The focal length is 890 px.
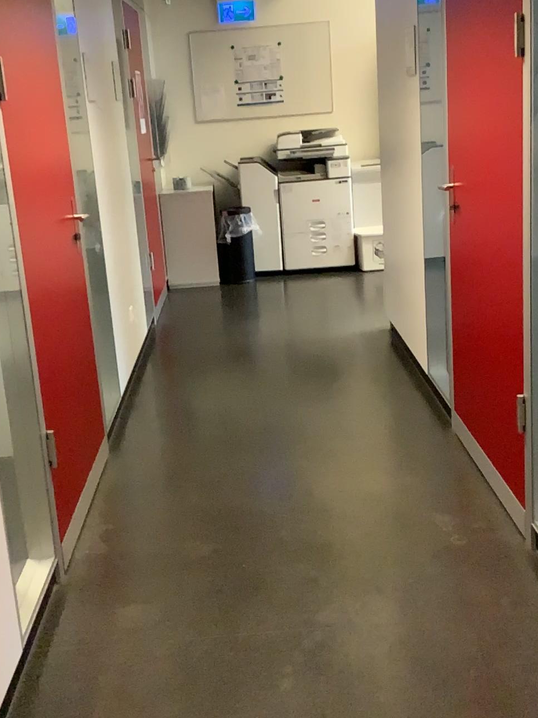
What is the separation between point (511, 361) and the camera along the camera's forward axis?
289cm

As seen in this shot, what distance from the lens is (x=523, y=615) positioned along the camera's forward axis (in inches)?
99.2

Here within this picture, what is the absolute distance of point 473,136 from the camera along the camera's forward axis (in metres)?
2.97

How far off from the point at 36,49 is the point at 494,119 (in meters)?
1.55

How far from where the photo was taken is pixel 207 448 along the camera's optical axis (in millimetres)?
3800

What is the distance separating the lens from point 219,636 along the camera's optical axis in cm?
250

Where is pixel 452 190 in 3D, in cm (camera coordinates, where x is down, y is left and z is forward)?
(-62, -68, 326)

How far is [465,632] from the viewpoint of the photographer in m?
2.45

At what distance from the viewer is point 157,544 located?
304 cm

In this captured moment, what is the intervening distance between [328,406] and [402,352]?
86cm

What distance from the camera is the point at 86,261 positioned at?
142 inches

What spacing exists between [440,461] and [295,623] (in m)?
1.21

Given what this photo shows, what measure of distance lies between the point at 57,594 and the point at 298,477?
1.08 metres

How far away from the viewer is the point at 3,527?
7.83ft

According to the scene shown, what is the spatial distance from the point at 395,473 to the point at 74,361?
50.8 inches

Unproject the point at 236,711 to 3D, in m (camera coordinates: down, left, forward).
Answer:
(0.85, 0.08, 2.21)

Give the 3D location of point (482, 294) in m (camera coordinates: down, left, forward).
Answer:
(-0.22, -0.72, 3.01)
